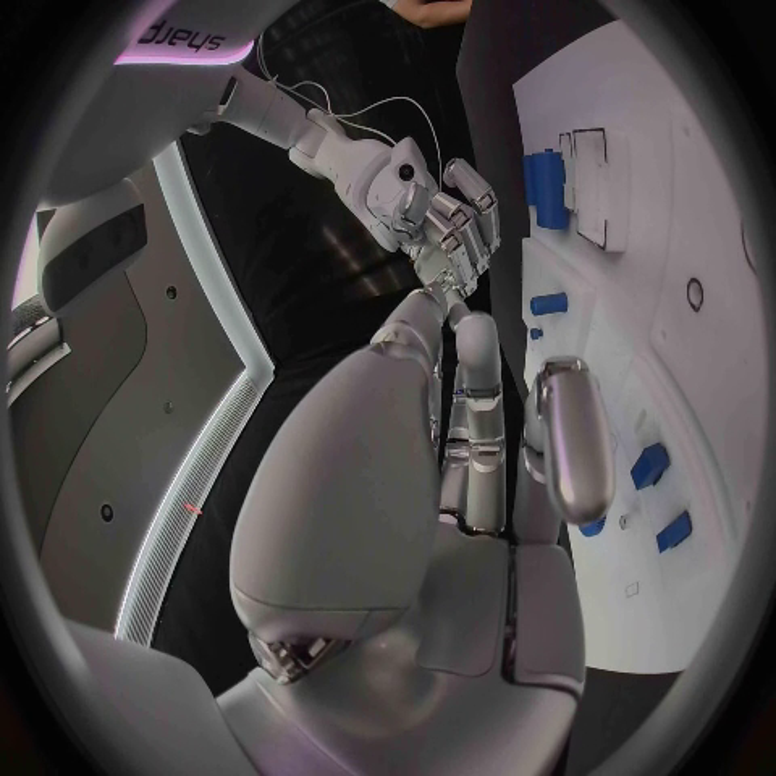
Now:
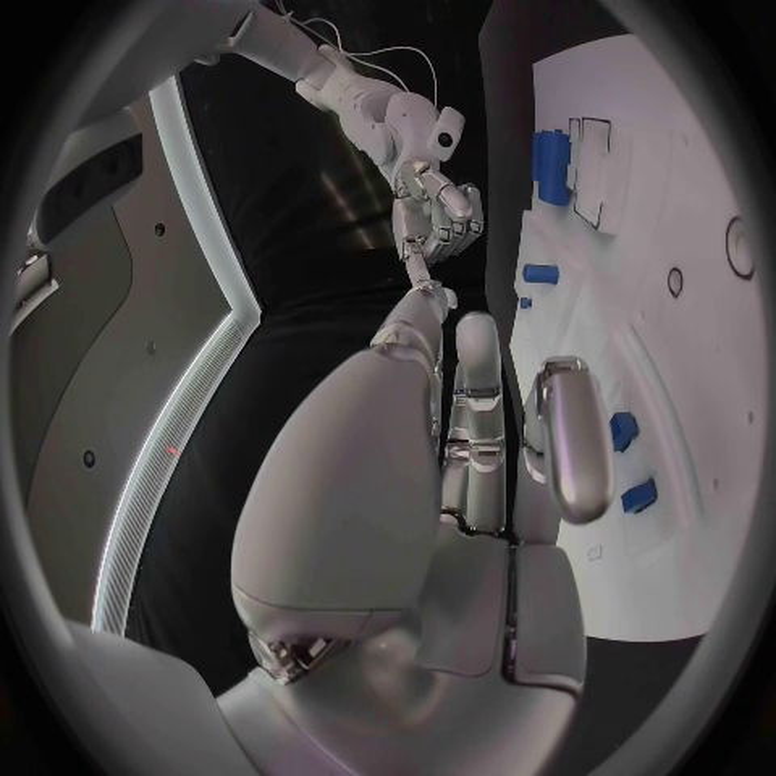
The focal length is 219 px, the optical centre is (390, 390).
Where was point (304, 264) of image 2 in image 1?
[314, 318]
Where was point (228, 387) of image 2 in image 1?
[245, 443]
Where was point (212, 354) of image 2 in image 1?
[228, 411]
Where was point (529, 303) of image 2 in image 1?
[539, 333]
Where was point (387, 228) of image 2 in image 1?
[391, 273]
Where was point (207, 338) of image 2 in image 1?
[223, 396]
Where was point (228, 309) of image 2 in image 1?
[242, 367]
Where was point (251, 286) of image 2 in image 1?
[263, 343]
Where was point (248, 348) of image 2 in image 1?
[263, 404]
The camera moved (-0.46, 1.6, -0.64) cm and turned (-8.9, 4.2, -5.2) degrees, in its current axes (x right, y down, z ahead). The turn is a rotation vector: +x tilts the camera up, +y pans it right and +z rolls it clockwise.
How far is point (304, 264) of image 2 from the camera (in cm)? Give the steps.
Match in image 1: (314, 318)
Lens distortion: too large to triangulate
Estimated depth ~ 131.1 cm
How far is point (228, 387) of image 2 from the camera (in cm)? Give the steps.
Match in image 1: (245, 443)
Lens distortion: too large to triangulate
Estimated depth ~ 125.9 cm
